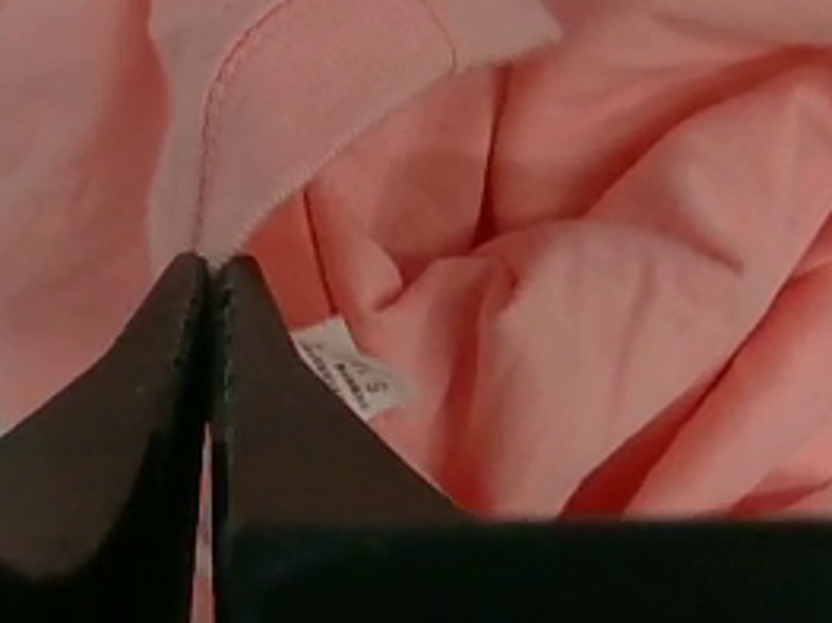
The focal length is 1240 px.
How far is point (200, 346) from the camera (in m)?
0.116
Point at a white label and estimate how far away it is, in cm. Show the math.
Location: (381, 384)
Edge pixels: (311, 327), (391, 407)
Size in pixels = √((391 - 311)² + (407 - 327)²) = 113 px
Physical size ≈ 1.8 cm
Distance = focal length × physical size / size in pixels = 1240 × 1.8 / 113 = 19.8 cm
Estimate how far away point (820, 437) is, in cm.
22.7
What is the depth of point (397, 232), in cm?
22.1
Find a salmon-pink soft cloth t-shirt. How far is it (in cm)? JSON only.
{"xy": [640, 52], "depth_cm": 21.6}
